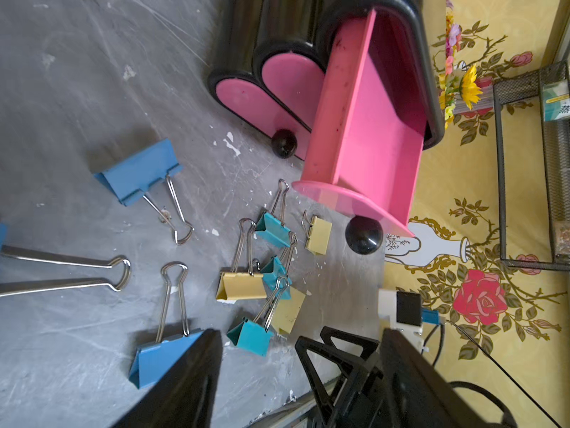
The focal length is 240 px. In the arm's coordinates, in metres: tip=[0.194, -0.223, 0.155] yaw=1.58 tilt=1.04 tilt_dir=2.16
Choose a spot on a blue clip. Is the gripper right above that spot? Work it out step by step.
Blue clip: at (165, 355)
Spot straight below the gripper: (137, 282)
Gap right in the picture ≈ 0.014 m
Gap up in the picture ≈ -0.053 m
Picture right, in the arm's axes = (cos(yaw), sin(yaw)) = (cos(1.58), sin(1.58)) = (-0.009, 1.000)
Picture up, in the arm's axes = (-sin(yaw), cos(yaw)) = (-1.000, -0.009)
Move = gap right × picture right + gap up × picture up = 0.014 × (-0.009, 1.000) + (-0.053) × (-1.000, -0.009) = (0.053, 0.014) m
Goal = tip + move = (0.194, -0.223) + (0.053, 0.014) = (0.247, -0.209) m
Length of the move = √(0.053² + 0.014²) = 0.055 m
Lined up (within 0.02 m)? 0.055 ≥ 0.02, so no
